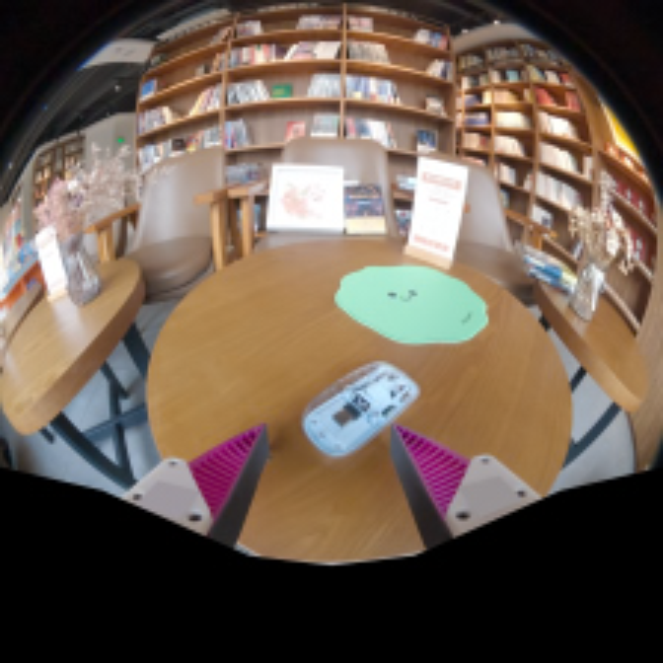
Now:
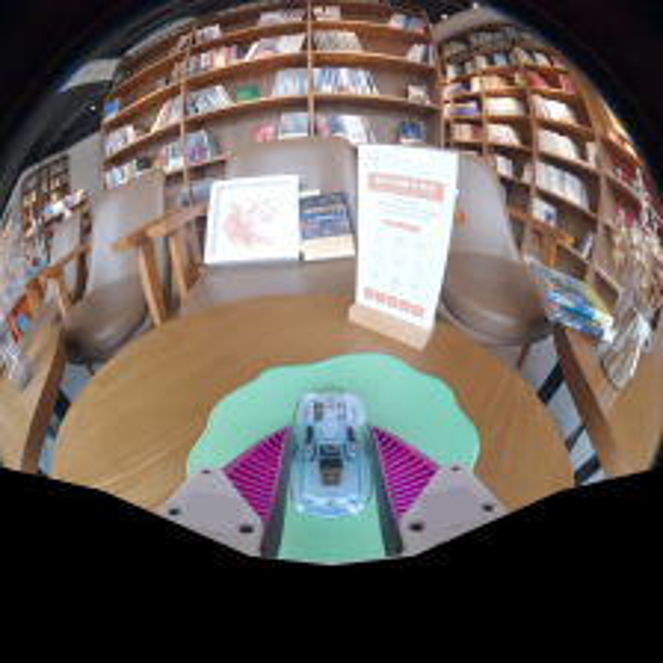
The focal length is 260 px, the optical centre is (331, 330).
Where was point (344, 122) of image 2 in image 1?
[370, 127]
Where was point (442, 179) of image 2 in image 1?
[461, 179]
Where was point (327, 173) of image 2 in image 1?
[365, 168]
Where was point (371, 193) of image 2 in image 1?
[424, 182]
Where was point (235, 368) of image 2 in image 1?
[344, 266]
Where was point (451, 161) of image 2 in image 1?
[466, 170]
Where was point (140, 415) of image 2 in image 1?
[281, 285]
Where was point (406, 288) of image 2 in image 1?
[440, 234]
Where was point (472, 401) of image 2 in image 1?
[479, 292]
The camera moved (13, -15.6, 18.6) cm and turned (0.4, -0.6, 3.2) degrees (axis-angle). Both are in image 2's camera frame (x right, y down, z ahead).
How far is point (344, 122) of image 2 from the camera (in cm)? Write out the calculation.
Same point in image 1: (370, 127)
Lens distortion: too large to triangulate
Depth ≈ 125.8 cm
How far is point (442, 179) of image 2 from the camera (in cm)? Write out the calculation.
Same point in image 1: (461, 179)
Lens distortion: too large to triangulate
Depth ≈ 19.1 cm
